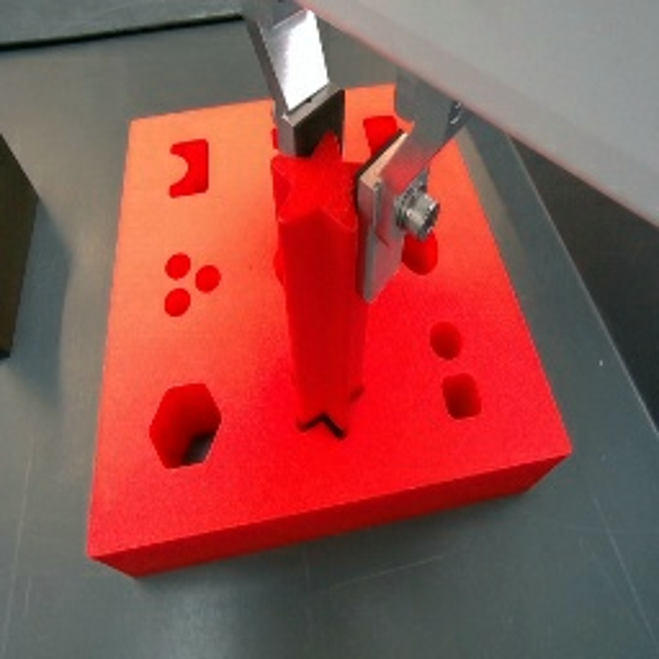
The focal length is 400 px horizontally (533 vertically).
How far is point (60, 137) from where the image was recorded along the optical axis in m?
0.361

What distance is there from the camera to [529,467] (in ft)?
0.650

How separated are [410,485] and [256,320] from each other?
0.104 metres

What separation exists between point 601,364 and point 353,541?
19.1cm

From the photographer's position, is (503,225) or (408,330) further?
(503,225)

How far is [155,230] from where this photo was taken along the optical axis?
25.0 cm

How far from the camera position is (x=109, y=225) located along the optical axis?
31.9 cm

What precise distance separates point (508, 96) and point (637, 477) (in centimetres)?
25.2

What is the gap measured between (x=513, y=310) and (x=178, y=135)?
0.239m

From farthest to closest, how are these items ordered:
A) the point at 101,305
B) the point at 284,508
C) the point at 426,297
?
the point at 101,305 → the point at 426,297 → the point at 284,508

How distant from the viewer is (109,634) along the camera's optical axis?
206mm

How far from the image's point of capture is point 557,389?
261 millimetres

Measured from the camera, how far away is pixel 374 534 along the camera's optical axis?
0.226 m

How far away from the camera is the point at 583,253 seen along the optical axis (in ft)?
0.973

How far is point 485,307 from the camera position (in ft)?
0.746

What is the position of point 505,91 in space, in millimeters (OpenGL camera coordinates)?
(31, 30, -66)

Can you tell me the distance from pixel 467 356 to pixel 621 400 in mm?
127

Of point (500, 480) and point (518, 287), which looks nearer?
point (500, 480)

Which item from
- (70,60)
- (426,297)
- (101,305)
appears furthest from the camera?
(70,60)

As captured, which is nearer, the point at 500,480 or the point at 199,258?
the point at 500,480

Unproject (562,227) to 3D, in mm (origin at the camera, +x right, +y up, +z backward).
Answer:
(188, 60, -312)

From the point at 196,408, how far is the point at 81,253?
0.530 ft

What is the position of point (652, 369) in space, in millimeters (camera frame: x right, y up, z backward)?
(210, -19, -253)
